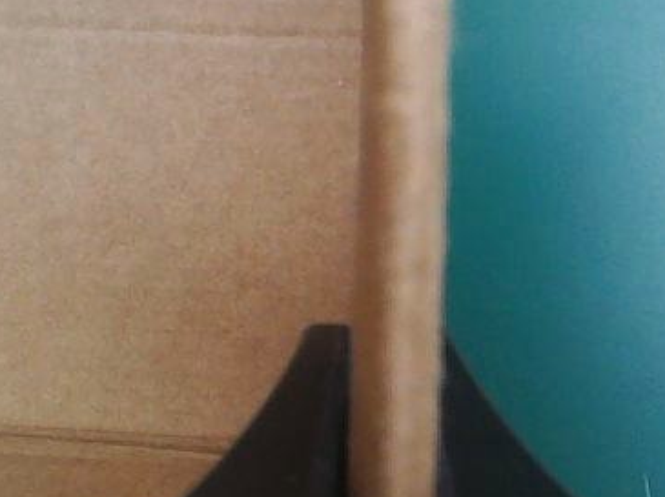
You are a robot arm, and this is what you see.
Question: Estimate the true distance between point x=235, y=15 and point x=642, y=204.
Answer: 18.7 centimetres

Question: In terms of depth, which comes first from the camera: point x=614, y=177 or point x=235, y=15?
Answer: point x=235, y=15

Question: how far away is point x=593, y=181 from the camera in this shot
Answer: 31.7 centimetres

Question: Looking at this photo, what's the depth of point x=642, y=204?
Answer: 31.0 centimetres

